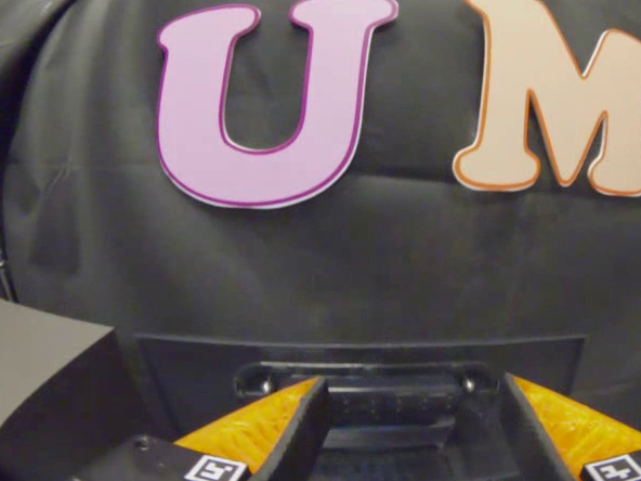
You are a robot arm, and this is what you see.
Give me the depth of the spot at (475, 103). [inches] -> 13.3 inches
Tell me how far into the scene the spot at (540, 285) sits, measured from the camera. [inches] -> 14.8 inches
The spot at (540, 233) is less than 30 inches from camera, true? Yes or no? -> yes
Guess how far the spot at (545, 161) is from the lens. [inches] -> 13.4 inches
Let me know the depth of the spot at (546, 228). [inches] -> 14.2 inches
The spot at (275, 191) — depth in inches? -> 15.1 inches
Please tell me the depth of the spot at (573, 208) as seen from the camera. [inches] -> 13.8 inches
